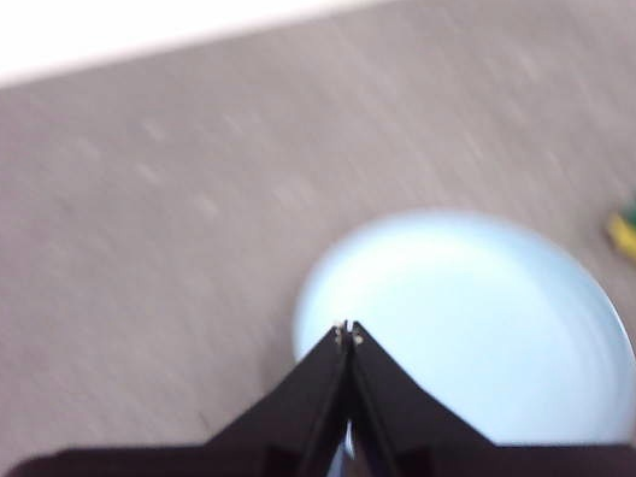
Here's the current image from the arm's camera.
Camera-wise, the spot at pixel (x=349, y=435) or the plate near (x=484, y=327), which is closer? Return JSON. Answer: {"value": "spot at pixel (x=349, y=435)"}
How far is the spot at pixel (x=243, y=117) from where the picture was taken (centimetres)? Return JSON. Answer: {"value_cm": 58}
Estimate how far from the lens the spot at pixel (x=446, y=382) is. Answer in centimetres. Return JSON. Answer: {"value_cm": 33}
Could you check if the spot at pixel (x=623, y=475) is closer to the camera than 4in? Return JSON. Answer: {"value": true}
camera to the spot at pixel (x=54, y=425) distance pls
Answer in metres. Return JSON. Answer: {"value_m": 0.34}
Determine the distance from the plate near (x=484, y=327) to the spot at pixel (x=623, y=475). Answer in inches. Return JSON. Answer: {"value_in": 12}
